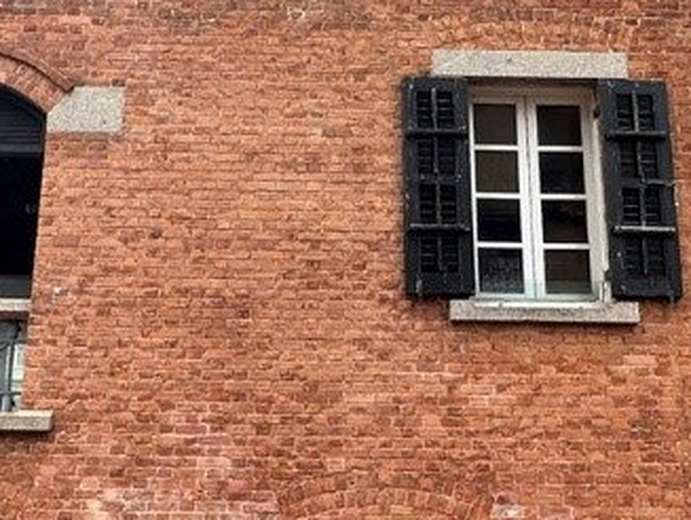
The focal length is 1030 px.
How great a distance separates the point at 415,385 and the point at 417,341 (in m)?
0.34

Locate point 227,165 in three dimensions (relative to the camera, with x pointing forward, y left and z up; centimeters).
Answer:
(808, 93, 73)

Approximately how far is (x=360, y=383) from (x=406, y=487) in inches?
32.3

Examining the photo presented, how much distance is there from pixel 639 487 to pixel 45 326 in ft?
14.8

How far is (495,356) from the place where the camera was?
7693mm

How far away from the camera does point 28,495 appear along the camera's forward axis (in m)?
7.30

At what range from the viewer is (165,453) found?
7.42m

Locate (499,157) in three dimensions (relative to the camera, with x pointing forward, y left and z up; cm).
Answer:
(848, -126, 83)

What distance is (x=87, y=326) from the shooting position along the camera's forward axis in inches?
302

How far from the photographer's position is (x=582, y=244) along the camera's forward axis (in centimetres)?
822

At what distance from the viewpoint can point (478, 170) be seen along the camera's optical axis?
8.42m

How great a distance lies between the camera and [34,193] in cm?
1061

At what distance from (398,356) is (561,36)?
9.85 feet

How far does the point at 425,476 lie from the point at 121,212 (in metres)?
3.06

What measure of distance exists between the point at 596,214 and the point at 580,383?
1.42m

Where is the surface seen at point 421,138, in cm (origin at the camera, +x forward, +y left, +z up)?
(815, -60, 95)

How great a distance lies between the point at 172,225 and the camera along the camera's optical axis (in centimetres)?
794

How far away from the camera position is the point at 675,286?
25.8ft
